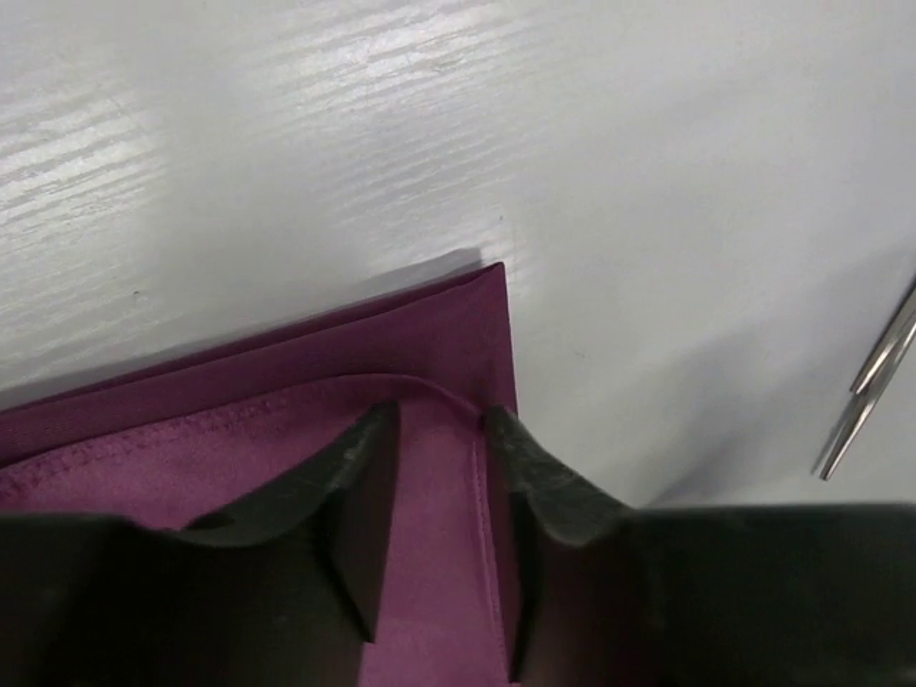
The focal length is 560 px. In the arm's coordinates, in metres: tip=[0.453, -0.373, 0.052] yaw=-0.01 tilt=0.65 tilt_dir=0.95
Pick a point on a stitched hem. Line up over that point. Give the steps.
Stitched hem: at (430, 390)
Where the gripper would land: (409, 377)
Error right in the image ≈ 0.007 m
Error up in the image ≈ -0.005 m
Image right, in the arm's axes = (cos(yaw), sin(yaw)) = (cos(-0.01), sin(-0.01)) = (1.000, -0.010)
Image up, in the arm's axes = (-sin(yaw), cos(yaw)) = (0.010, 1.000)
Move = error right × image right + error up × image up = 0.007 × (1.000, -0.010) + (-0.005) × (0.010, 1.000) = (0.007, -0.005) m
Goal = tip + move = (0.453, -0.373) + (0.007, -0.005) = (0.460, -0.378) m
Distance to move = √(0.007² + (-0.005)²) = 0.009 m
Already lined up (within 0.02 m)? 0.009 < 0.02, so yes
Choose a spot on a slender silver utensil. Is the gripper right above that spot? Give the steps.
Slender silver utensil: at (870, 384)
Where the gripper would land: (409, 377)
Error right in the image ≈ 0.244 m
Error up in the image ≈ -0.050 m
Image right, in the arm's axes = (cos(yaw), sin(yaw)) = (cos(-0.01), sin(-0.01)) = (1.000, -0.010)
Image up, in the arm's axes = (-sin(yaw), cos(yaw)) = (0.010, 1.000)
Move = error right × image right + error up × image up = 0.244 × (1.000, -0.010) + (-0.050) × (0.010, 1.000) = (0.243, -0.052) m
Goal = tip + move = (0.453, -0.373) + (0.243, -0.052) = (0.696, -0.425) m
Distance to move = √(0.243² + (-0.052)²) = 0.249 m
Lined up (within 0.02 m)? 0.249 ≥ 0.02, so no
